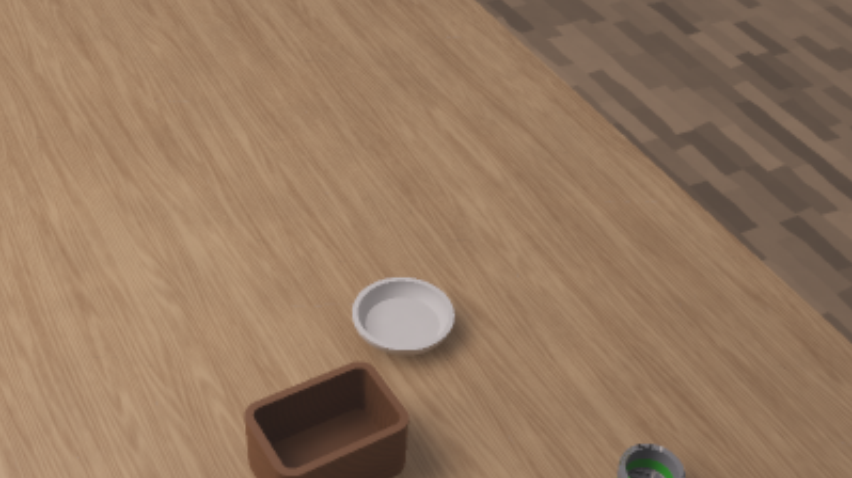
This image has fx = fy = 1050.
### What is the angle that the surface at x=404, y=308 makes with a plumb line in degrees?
about 88°

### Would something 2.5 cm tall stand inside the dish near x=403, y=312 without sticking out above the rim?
no

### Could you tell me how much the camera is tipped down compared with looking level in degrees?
about 41°

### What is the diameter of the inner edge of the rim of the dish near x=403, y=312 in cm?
about 6.9 cm

